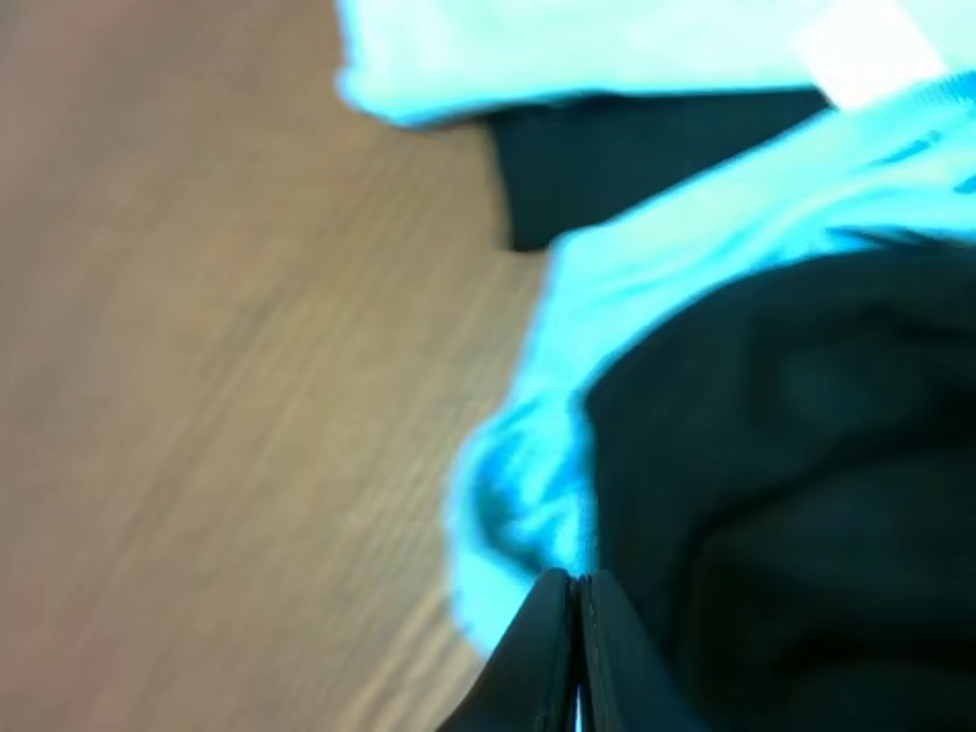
Against the white label seen at (869, 53), is the black cloth seen at (592, 153) positioned right or left in this shot?
A: left
B: right
A
moving the gripper 60 millimetres forward: do the fingertips end up past the black cloth seen at (592, 153)?
A: No
B: Yes
A
